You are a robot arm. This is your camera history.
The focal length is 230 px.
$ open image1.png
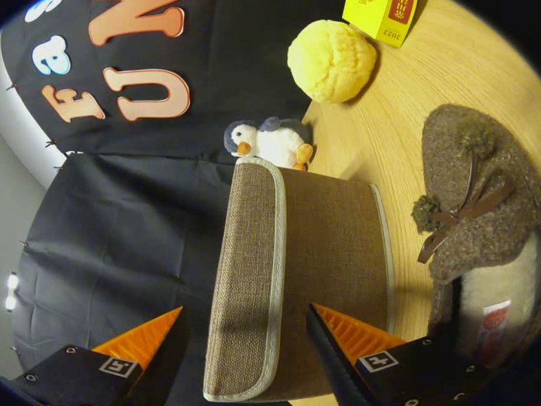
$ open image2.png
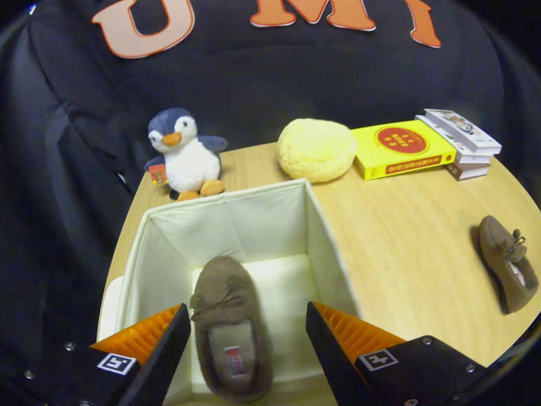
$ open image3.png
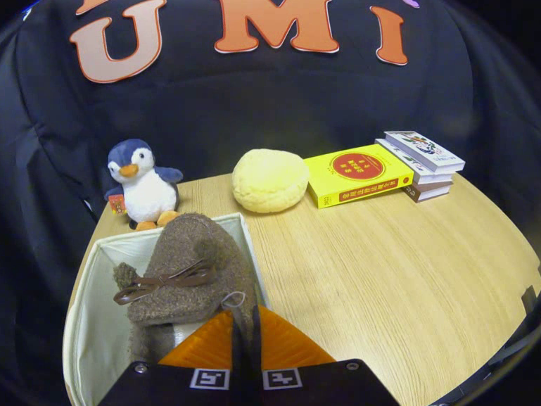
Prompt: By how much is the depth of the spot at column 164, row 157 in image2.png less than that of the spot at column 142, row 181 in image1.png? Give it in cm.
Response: 61.8 cm

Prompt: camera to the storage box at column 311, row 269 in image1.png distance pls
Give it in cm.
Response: 19.7 cm

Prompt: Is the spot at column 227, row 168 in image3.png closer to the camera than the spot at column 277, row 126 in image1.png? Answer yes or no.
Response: no

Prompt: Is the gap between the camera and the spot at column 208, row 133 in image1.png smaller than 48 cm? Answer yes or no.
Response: no

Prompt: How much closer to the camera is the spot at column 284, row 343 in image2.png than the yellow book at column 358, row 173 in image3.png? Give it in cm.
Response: 28.6 cm

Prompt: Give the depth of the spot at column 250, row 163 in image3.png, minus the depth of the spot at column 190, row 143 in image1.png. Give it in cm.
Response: -49.4 cm

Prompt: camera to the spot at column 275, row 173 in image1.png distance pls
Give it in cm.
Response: 21.7 cm

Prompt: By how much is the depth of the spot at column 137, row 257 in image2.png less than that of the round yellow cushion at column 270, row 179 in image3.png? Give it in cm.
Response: 25.2 cm

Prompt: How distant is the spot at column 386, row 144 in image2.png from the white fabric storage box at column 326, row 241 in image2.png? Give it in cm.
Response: 41.8 cm

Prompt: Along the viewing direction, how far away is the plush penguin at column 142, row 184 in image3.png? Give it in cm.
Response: 42.7 cm

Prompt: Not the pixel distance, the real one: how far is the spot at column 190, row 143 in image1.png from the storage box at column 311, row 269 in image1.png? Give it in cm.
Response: 94.1 cm

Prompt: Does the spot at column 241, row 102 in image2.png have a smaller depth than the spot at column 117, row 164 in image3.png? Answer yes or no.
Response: no

